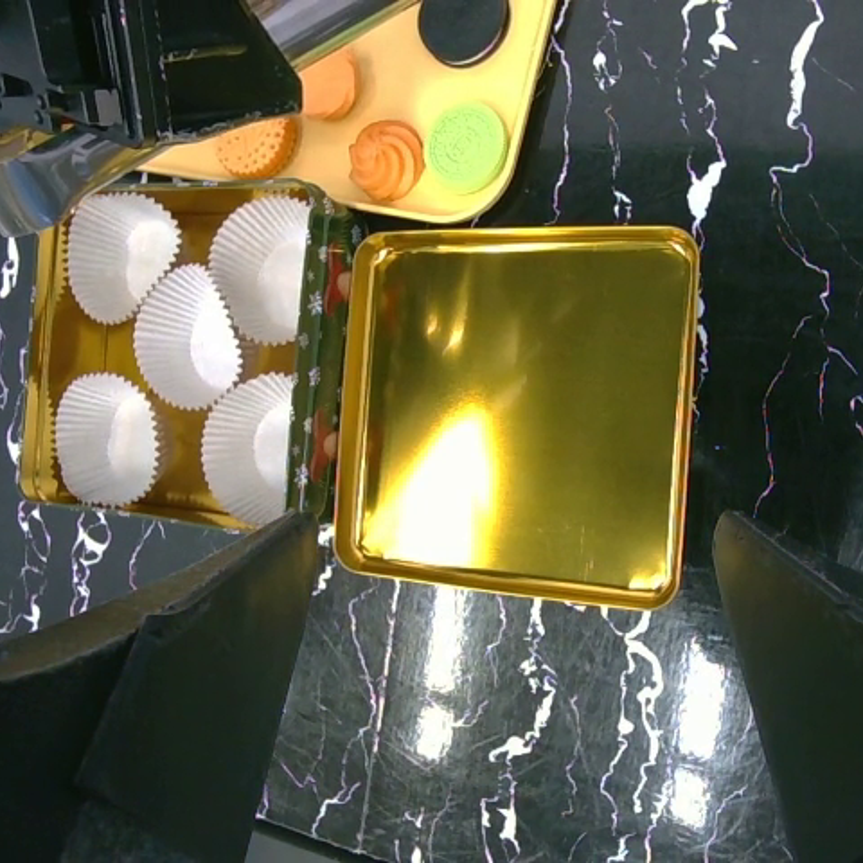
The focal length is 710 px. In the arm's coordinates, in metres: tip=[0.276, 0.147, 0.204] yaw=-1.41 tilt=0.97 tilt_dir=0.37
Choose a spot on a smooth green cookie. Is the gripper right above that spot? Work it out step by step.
Smooth green cookie: pixel (468, 135)
Where the gripper would land: (638, 504)
Error right in the picture ≈ -0.077 m
Error up in the picture ≈ 0.183 m
Picture right, in the arm's axes = (cos(yaw), sin(yaw)) = (cos(-1.41), sin(-1.41)) = (0.160, -0.987)
Picture up, in the arm's axes = (-sin(yaw), cos(yaw)) = (0.987, 0.160)
Move = error right × picture right + error up × picture up = -0.077 × (0.160, -0.987) + 0.183 × (0.987, 0.160) = (0.168, 0.105) m
Goal = tip + move = (0.276, 0.147) + (0.168, 0.105) = (0.444, 0.252) m
Distance to move = √(0.168² + 0.105²) = 0.198 m
Lined up (within 0.02 m)? 0.198 ≥ 0.02, so no
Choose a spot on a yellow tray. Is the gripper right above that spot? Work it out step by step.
Yellow tray: pixel (520, 373)
Where the gripper would land: (638, 504)
Error right in the picture ≈ -0.056 m
Error up in the picture ≈ 0.065 m
Picture right, in the arm's axes = (cos(yaw), sin(yaw)) = (cos(-1.41), sin(-1.41)) = (0.160, -0.987)
Picture up, in the arm's axes = (-sin(yaw), cos(yaw)) = (0.987, 0.160)
Move = error right × picture right + error up × picture up = -0.056 × (0.160, -0.987) + 0.065 × (0.987, 0.160) = (0.055, 0.066) m
Goal = tip + move = (0.276, 0.147) + (0.055, 0.066) = (0.331, 0.213) m
Distance to move = √(0.055² + 0.066²) = 0.086 m
Lined up (within 0.02 m)? 0.086 ≥ 0.02, so no
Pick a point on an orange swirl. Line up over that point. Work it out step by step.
Orange swirl: pixel (389, 162)
Where the gripper would land: (638, 504)
Error right in the picture ≈ -0.118 m
Error up in the picture ≈ 0.173 m
Picture right, in the arm's axes = (cos(yaw), sin(yaw)) = (cos(-1.41), sin(-1.41)) = (0.160, -0.987)
Picture up, in the arm's axes = (-sin(yaw), cos(yaw)) = (0.987, 0.160)
Move = error right × picture right + error up × picture up = -0.118 × (0.160, -0.987) + 0.173 × (0.987, 0.160) = (0.152, 0.144) m
Goal = tip + move = (0.276, 0.147) + (0.152, 0.144) = (0.428, 0.291) m
Distance to move = √(0.152² + 0.144²) = 0.209 m
Lined up already (within 0.02 m)? 0.209 ≥ 0.02, so no
